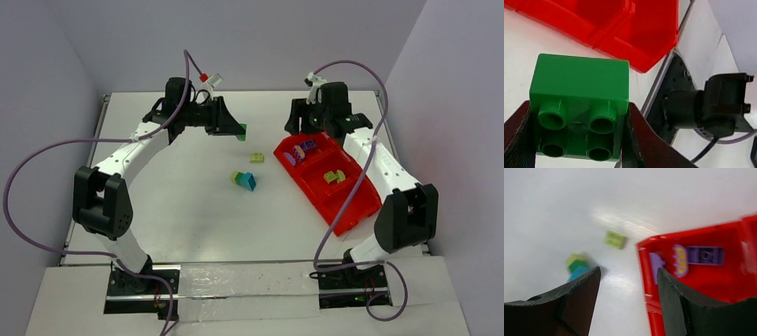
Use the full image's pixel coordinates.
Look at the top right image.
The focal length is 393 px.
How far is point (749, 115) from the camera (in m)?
0.52
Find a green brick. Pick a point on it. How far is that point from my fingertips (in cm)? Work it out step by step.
Where the fingertips would meet: pixel (580, 108), depth ≈ 14.9 cm
Green brick: pixel (578, 107), depth ≈ 12.4 cm
Forward = object depth - fingertip depth = 12.4 - 14.9 = -2.5 cm
Right of the fingertips ≈ 0.0 cm
Down from the fingertips ≈ -0.3 cm
Straight-line distance = √(forward² + right² + down²) = √((-2.5)² + 0.0² + (-0.3)²) = 2.5 cm
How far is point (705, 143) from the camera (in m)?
0.77
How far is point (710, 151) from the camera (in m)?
0.78
